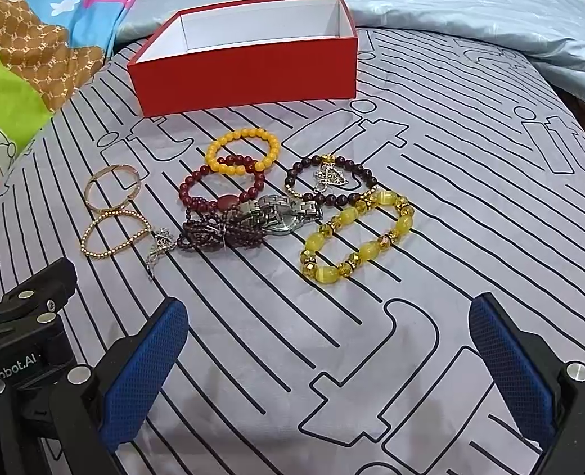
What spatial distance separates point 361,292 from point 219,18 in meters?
0.413

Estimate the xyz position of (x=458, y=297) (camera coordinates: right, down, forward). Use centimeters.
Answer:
(9.8, 3.8, 19.1)

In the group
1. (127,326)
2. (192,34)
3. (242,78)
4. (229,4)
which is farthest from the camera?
(192,34)

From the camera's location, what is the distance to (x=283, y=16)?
1.313 feet

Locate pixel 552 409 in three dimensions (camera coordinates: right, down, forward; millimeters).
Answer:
(56, 41, 55)

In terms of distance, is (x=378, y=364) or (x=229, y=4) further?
(x=229, y=4)

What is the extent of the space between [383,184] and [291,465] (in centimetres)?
19.8

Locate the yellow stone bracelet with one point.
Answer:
(356, 239)

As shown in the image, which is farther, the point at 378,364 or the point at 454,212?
the point at 454,212

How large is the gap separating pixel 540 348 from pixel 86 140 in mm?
409

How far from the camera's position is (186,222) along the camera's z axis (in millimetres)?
240

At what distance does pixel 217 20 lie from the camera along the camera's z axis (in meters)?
0.405

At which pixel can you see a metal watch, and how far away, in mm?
[286,214], 235 mm

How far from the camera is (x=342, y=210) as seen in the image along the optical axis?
235 millimetres

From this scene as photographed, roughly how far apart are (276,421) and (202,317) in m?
0.076

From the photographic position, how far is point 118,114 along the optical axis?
1.148ft

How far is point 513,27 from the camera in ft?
1.235

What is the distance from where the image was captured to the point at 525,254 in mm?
198

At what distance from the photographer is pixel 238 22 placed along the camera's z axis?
0.408 meters

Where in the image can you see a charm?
(331,177)
